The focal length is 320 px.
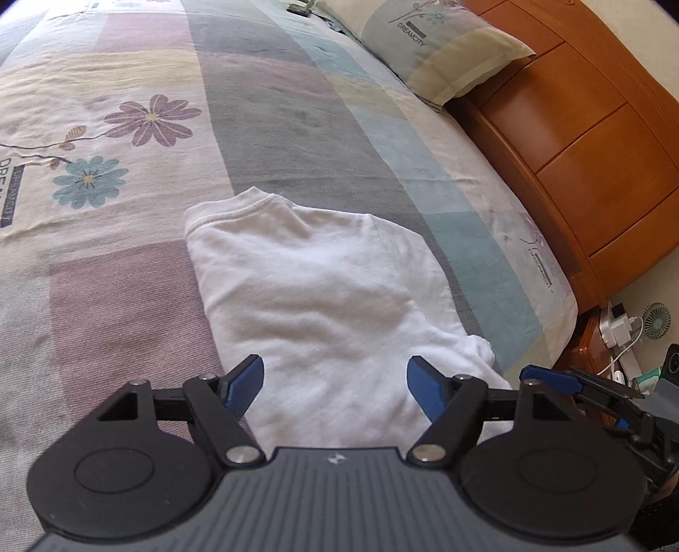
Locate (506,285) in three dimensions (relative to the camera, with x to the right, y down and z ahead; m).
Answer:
(0.259, -0.001, 0.430)

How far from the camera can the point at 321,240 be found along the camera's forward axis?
255mm

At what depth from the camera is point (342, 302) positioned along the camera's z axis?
0.225 metres

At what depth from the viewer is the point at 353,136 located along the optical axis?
16.39 inches

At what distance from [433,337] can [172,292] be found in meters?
0.204

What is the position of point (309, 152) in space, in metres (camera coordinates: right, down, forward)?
(-0.031, -0.155, 0.344)

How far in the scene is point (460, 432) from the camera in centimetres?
6.7

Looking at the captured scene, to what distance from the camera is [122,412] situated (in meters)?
0.074

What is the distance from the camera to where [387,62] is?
71.0 cm

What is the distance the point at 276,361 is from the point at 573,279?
30.17 inches

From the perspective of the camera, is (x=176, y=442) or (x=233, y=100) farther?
(x=233, y=100)

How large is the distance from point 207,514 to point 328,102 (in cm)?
51.0

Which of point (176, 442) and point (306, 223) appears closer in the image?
point (176, 442)

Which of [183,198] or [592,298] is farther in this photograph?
[592,298]

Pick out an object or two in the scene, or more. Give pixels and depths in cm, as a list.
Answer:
- white shirt (323, 297): 21.8 cm
- bed (276, 106): 36.1 cm
- pillow (437, 47): 59.0 cm
- wooden headboard (573, 128): 55.4 cm

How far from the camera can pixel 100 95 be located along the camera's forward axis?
0.768 feet

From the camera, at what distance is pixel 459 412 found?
7.6 centimetres

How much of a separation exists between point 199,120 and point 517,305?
49.0cm
